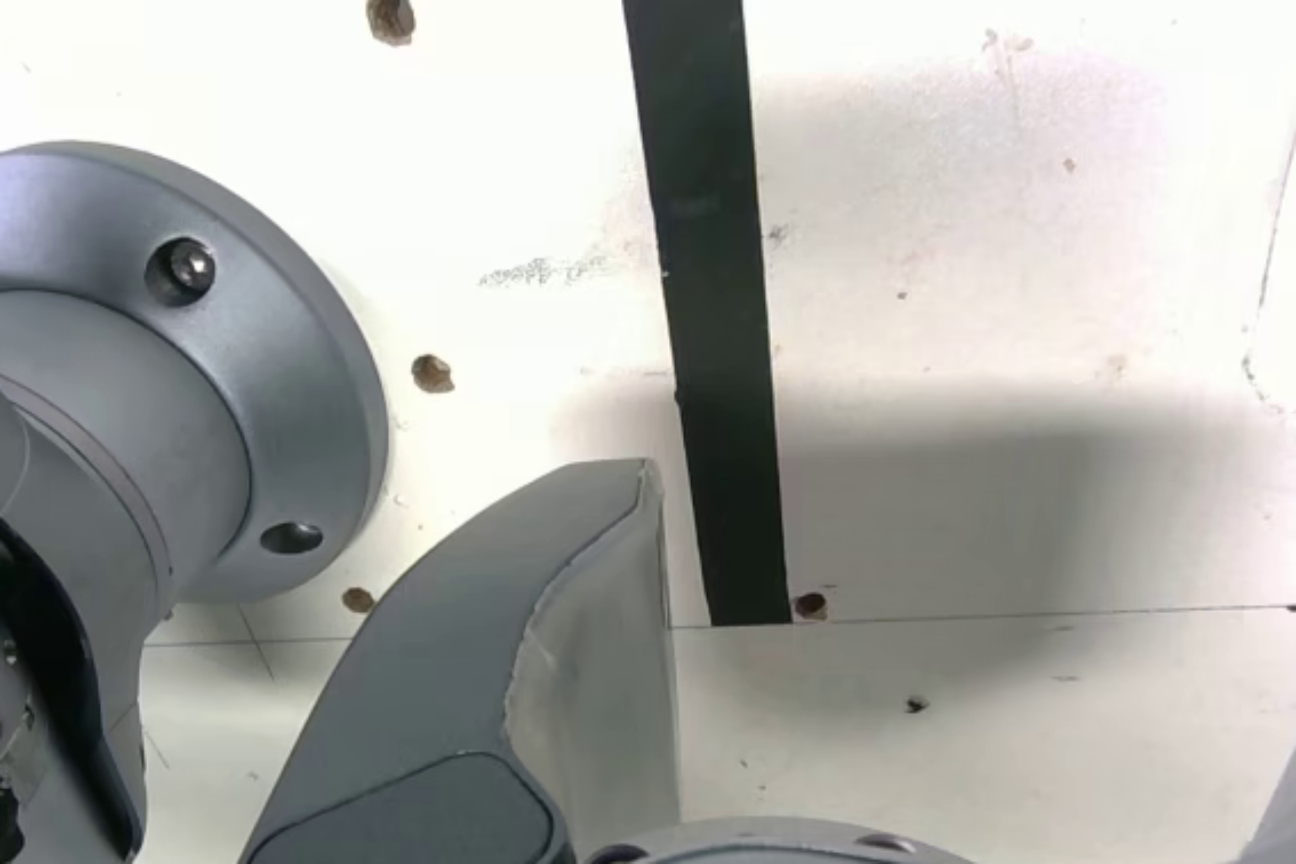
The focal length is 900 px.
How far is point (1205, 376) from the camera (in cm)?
17.6
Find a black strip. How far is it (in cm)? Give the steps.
Pixel: (705, 298)
Endpoints: (668, 316), (766, 304)
Size in the image = √((766 − 668)² + (316 − 304)²) = 99 px
True size ≈ 1.9 cm
Depth = focal length × true size / size in the image = 900 × 1.9 / 99 = 17.3 cm
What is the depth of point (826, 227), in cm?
16.7
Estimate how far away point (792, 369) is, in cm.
18.3
